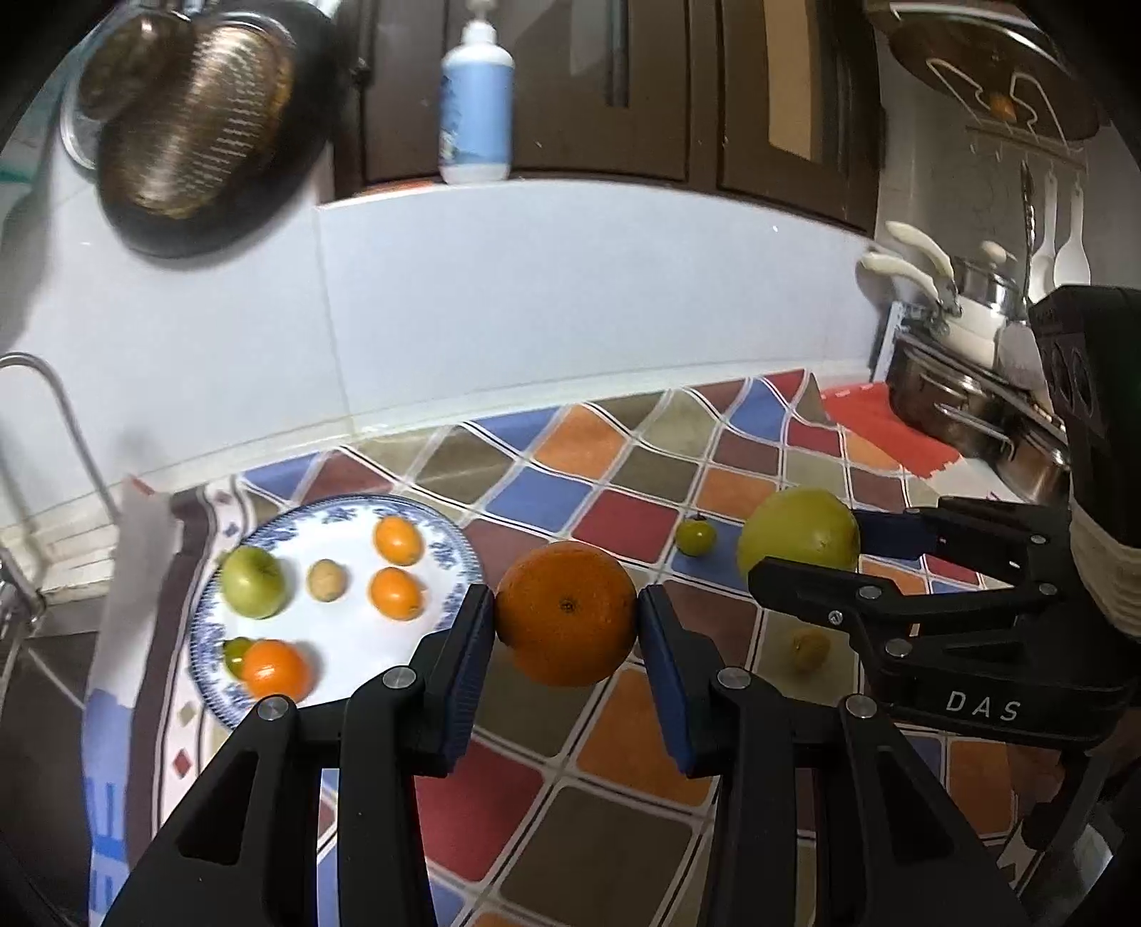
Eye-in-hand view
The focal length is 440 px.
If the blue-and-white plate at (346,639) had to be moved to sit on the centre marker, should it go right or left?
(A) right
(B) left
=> A
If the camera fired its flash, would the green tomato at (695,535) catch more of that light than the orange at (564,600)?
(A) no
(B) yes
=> A
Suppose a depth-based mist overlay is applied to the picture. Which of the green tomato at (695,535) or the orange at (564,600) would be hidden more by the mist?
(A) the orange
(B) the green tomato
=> B
